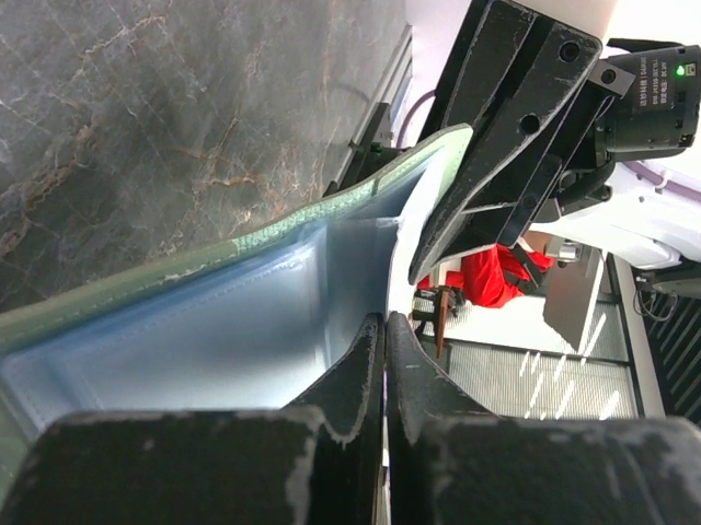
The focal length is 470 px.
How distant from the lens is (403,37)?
0.59 m

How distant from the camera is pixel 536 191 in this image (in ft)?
0.73

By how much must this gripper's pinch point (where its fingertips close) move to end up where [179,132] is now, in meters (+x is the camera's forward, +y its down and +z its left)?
(0.027, -0.066, 0.073)

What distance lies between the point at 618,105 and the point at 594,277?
33.01 inches

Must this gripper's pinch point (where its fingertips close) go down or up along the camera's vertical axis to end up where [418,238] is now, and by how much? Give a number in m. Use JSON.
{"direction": "up", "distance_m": 0.028}

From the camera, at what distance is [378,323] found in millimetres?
131

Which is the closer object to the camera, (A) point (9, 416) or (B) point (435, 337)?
(A) point (9, 416)

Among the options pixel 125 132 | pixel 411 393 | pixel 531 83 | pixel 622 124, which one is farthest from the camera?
pixel 622 124

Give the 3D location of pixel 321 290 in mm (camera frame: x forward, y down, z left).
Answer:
(144, 8, 8)

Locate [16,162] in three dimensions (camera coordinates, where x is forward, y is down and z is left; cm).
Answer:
(11.8, -2.4, 7.8)

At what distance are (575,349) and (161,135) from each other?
3.560 feet

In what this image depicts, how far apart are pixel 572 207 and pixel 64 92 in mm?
343

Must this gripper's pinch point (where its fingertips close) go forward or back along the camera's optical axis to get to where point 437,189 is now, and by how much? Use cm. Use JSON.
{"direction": "forward", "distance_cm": 2.6}

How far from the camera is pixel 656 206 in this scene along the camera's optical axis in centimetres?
36.5

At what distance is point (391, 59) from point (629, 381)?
4641 mm

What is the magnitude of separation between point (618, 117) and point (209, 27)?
22.1 centimetres

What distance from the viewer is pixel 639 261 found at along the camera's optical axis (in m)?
0.46

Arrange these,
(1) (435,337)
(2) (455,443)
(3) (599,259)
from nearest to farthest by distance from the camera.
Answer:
(2) (455,443) < (3) (599,259) < (1) (435,337)

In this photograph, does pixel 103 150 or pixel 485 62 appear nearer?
pixel 103 150

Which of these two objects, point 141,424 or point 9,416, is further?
point 9,416

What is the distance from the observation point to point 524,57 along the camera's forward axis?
0.20 meters

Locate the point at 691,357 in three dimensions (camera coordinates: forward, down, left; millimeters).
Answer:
(3468, 746, -2678)

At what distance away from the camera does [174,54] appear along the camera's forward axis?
0.553ft

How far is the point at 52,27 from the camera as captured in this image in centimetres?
12.3

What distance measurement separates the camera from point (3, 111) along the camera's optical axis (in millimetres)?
114

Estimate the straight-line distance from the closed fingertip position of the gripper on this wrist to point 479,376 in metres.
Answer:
4.59

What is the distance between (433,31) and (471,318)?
4.03 metres
